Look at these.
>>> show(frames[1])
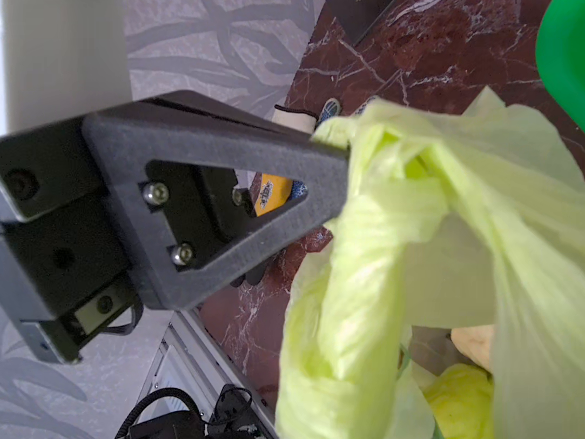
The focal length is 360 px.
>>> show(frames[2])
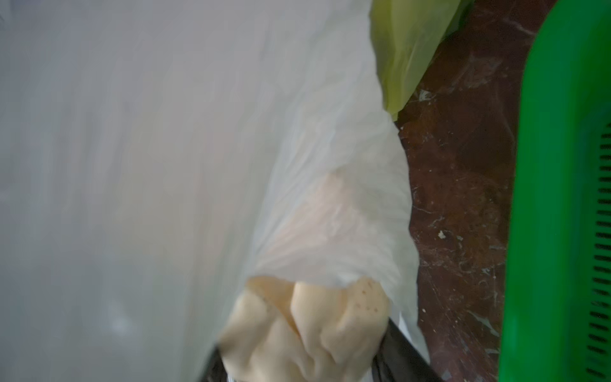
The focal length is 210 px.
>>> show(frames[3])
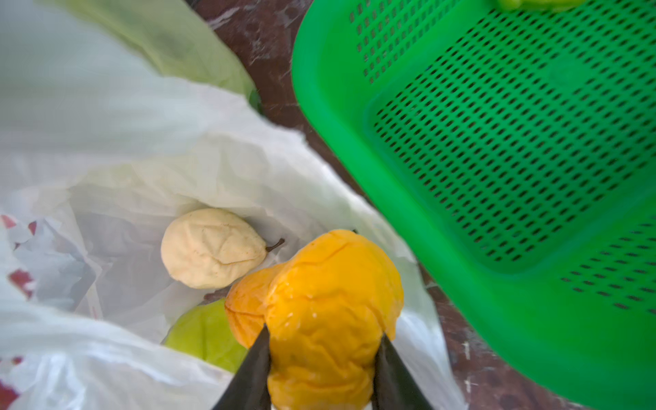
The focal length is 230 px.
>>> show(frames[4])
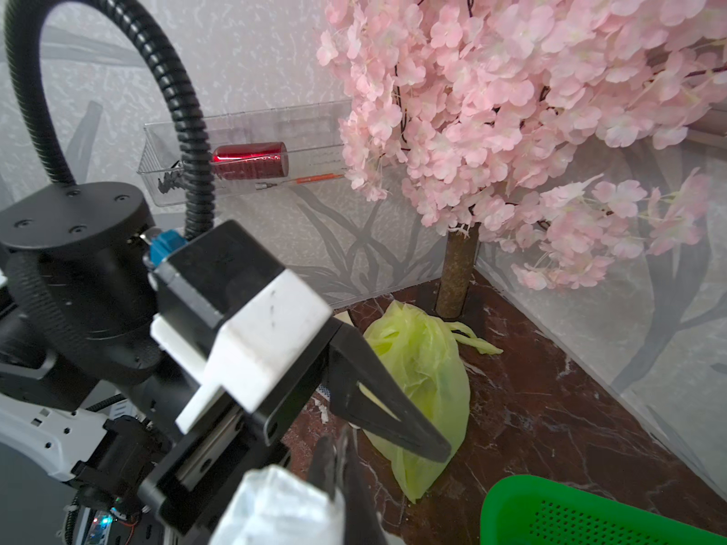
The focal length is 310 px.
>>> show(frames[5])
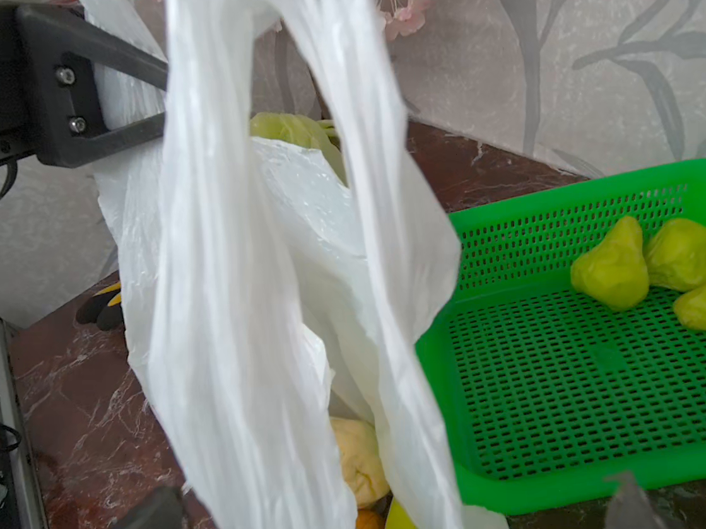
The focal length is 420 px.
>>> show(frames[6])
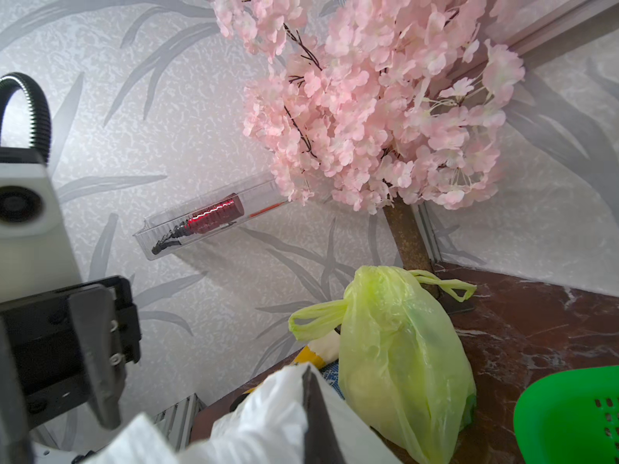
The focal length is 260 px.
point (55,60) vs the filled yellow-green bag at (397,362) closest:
The filled yellow-green bag at (397,362)
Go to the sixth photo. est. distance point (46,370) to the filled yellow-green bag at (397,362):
32.9 centimeters
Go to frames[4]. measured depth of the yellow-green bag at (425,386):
43.4 centimeters
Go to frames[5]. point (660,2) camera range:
42.4 centimeters
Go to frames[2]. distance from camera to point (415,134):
20.9 centimeters
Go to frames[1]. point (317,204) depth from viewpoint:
11.2 centimeters
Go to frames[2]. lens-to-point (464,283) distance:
17.6 centimeters
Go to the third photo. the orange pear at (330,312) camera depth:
7.2 centimeters
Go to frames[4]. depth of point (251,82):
47.3 centimeters
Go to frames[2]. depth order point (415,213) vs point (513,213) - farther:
Point (415,213)
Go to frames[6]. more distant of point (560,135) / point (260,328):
Point (260,328)
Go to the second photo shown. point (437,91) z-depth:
20.0 centimeters
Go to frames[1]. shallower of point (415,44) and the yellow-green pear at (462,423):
The yellow-green pear at (462,423)
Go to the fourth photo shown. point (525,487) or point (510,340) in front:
Point (525,487)
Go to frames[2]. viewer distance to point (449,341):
17.9 centimeters
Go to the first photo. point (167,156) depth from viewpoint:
11.5 centimeters
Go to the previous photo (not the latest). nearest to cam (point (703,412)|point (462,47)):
Point (703,412)
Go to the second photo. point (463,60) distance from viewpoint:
19.1 centimeters
